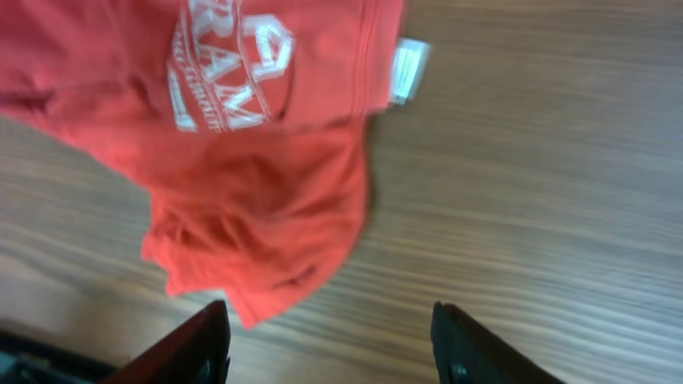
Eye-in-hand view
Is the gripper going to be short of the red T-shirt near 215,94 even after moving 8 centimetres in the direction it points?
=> Yes
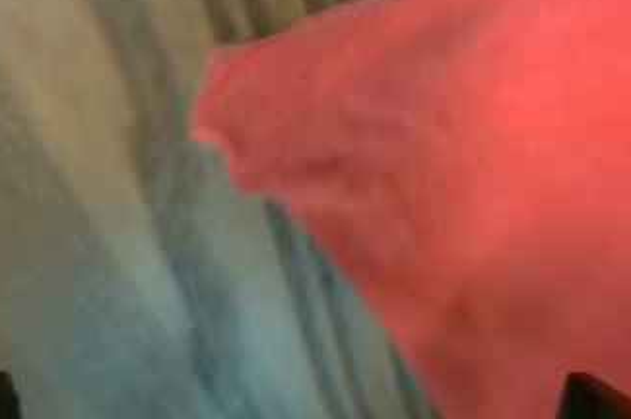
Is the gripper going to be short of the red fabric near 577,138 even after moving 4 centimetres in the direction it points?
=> Yes
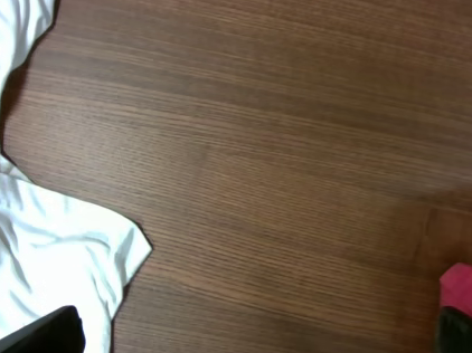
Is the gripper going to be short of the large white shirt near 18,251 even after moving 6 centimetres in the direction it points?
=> Yes
